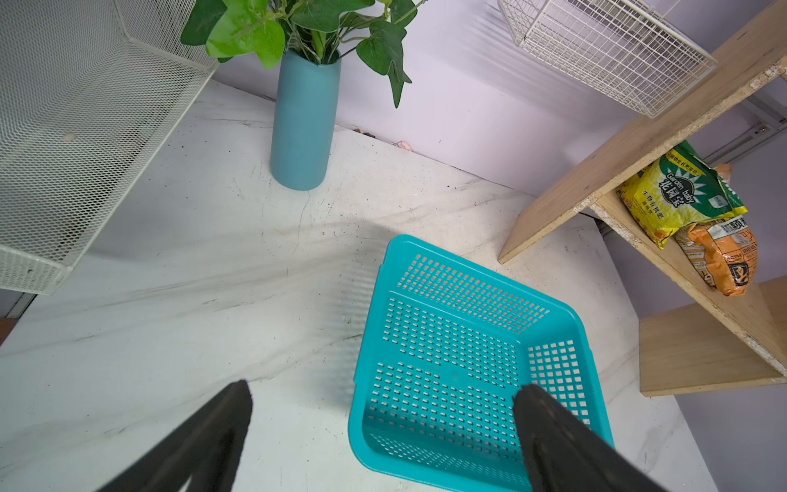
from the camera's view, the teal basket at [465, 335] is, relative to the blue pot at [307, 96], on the right.
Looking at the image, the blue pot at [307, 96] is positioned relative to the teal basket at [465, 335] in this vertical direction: up.
